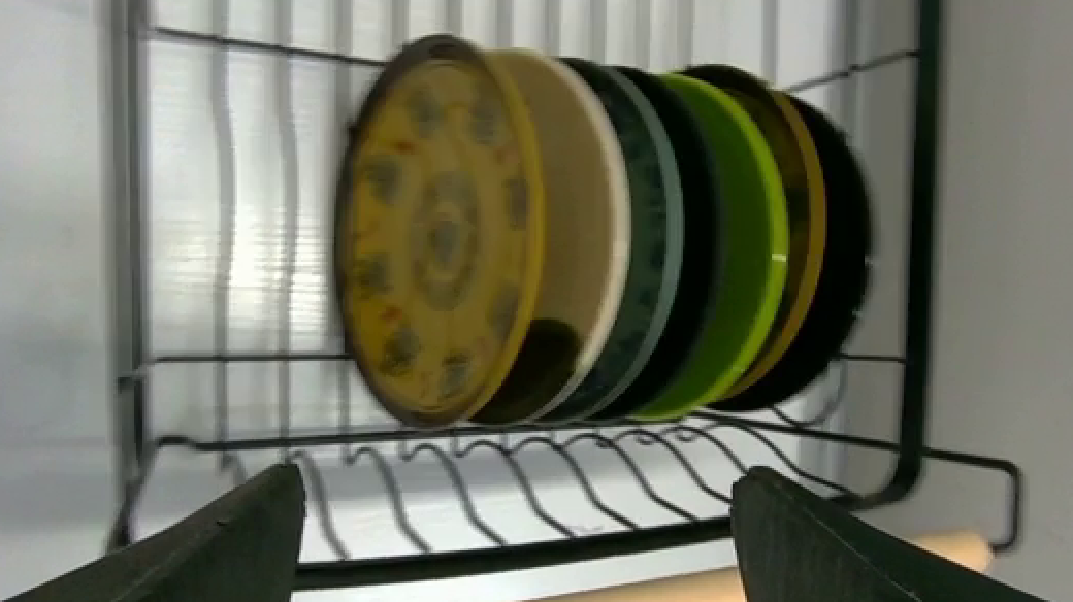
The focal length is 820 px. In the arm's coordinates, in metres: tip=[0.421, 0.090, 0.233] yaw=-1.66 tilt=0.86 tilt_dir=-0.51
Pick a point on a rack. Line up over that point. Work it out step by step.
Rack: at (258, 363)
Where the gripper would land: (292, 369)
Offset right in the image ≈ -0.014 m
Offset up in the image ≈ 0.004 m
Image right, in the arm's axes = (cos(yaw), sin(yaw)) = (cos(-1.66), sin(-1.66)) = (-0.089, -0.996)
Image up, in the arm's axes = (-sin(yaw), cos(yaw)) = (0.996, -0.089)
Move = offset right × image right + offset up × image up = -0.014 × (-0.089, -0.996) + 0.004 × (0.996, -0.089) = (0.005, 0.014) m
Goal = tip + move = (0.421, 0.090) + (0.005, 0.014) = (0.426, 0.104) m
Length of the move = √(0.005² + 0.014²) = 0.015 m
Lined up before moving (within 0.02 m)? 0.015 < 0.02, so yes
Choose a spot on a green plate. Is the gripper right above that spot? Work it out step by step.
Green plate: at (754, 269)
Where the gripper would land: (292, 369)
Offset right in the image ≈ 0.145 m
Offset up in the image ≈ 0.042 m
Image right, in the arm's axes = (cos(yaw), sin(yaw)) = (cos(-1.66), sin(-1.66)) = (-0.089, -0.996)
Image up, in the arm's axes = (-sin(yaw), cos(yaw)) = (0.996, -0.089)
Move = offset right × image right + offset up × image up = 0.145 × (-0.089, -0.996) + 0.042 × (0.996, -0.089) = (0.029, -0.148) m
Goal = tip + move = (0.421, 0.090) + (0.029, -0.148) = (0.450, -0.058) m
Length of the move = √(0.029² + (-0.148)²) = 0.151 m
Lined up (within 0.02 m)? 0.151 ≥ 0.02, so no
